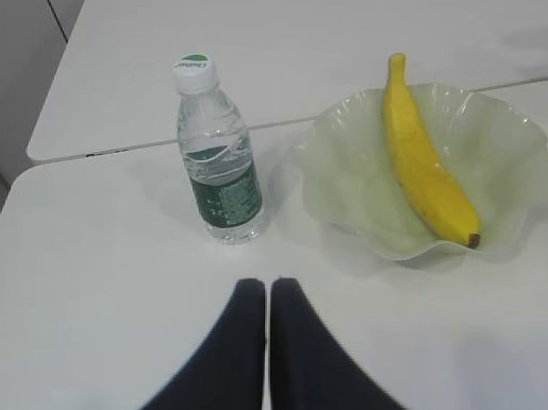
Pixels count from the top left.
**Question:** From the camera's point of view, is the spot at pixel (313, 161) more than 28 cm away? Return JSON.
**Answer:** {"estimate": true}

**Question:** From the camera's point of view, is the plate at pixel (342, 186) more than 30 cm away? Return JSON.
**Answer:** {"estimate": true}

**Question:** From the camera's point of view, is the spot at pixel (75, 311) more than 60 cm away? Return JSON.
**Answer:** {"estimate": false}

